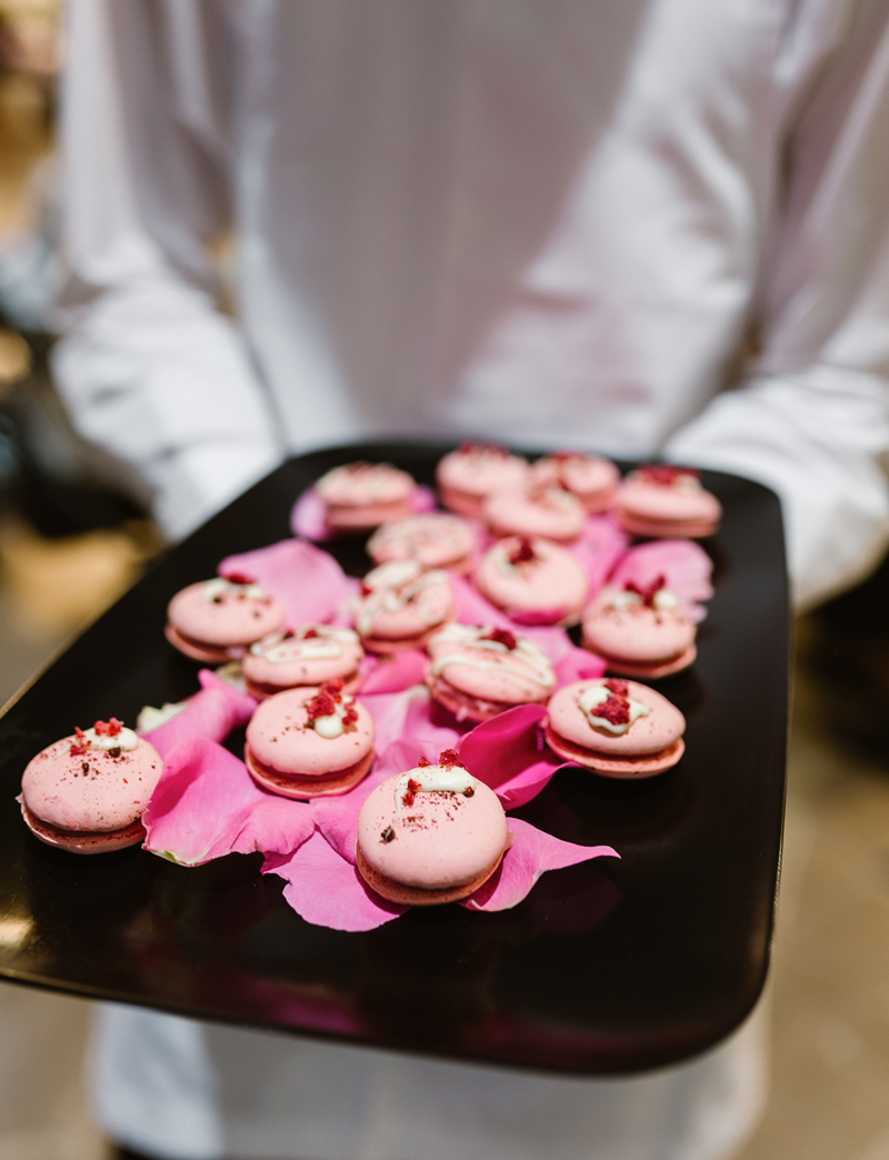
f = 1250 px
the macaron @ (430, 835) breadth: 1.8 inches
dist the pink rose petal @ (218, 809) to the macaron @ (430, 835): 2.7 inches
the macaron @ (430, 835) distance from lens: 14.1 inches
